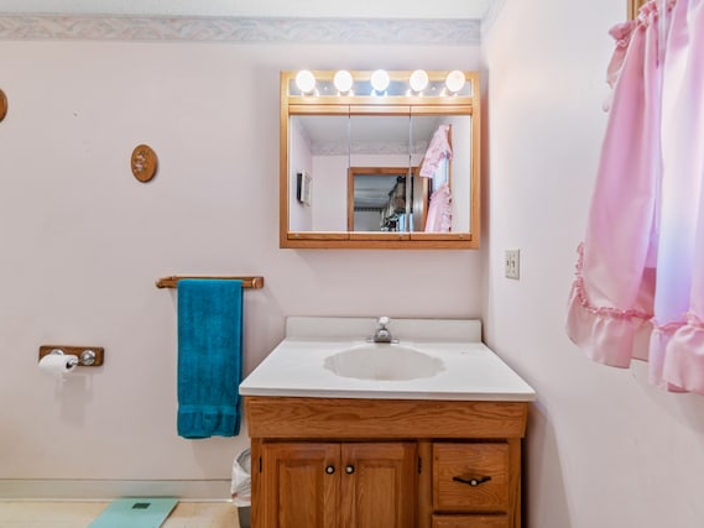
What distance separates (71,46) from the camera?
1720 millimetres

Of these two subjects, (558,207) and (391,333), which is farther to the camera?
(391,333)

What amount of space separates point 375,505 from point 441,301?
0.88 m

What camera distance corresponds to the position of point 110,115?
5.63ft

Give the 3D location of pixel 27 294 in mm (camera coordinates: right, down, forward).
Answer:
(-1500, 144, 1752)

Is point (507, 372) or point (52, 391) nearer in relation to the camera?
point (507, 372)

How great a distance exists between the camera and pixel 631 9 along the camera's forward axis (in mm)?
659

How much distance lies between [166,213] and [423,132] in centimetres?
123

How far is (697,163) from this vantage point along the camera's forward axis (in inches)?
17.1

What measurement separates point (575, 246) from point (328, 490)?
99 cm

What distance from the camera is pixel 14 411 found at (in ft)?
5.79

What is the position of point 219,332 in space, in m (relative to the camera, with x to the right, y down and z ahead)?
(-0.57, 0.30, 1.61)

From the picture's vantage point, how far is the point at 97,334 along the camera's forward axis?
174cm

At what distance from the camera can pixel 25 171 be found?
1740 mm

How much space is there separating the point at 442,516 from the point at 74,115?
2.21 m

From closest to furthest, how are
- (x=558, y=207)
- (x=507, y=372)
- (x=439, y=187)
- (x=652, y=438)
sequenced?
(x=652, y=438) < (x=558, y=207) < (x=507, y=372) < (x=439, y=187)

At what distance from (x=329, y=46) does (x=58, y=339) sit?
1849 millimetres

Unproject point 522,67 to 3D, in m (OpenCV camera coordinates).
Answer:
(0.57, -0.66, 1.17)

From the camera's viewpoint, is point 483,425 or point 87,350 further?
point 87,350

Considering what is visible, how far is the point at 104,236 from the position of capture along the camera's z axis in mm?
1730

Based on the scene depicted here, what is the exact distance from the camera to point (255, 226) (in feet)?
5.60

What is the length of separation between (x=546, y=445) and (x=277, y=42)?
1.91m

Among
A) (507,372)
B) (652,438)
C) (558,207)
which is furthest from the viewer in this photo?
(507,372)
